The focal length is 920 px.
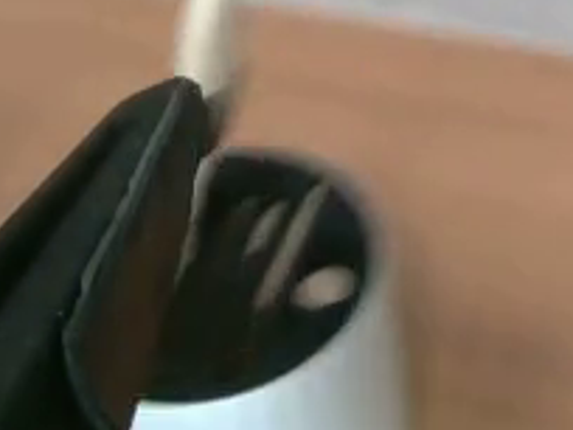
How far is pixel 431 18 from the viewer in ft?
2.79

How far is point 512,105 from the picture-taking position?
30.81 inches

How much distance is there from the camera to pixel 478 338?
61.5 centimetres

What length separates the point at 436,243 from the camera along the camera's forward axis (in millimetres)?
690

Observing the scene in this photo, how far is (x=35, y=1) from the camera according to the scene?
1.02m

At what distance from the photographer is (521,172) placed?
73.2 centimetres

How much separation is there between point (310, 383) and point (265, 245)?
78 mm

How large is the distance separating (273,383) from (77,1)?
0.73m

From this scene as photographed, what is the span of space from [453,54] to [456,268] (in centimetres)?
25.2

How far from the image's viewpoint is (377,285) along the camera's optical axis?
1.279 ft

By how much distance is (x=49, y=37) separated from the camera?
97.9cm

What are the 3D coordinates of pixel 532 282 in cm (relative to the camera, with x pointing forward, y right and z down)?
(64.6, 17.6, 5.0)

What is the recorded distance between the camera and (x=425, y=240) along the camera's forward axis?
2.280ft

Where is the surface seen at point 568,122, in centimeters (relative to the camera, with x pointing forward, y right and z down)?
(75.8, 24.2, -7.9)

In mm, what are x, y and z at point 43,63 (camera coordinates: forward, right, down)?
(955, -232, -151)
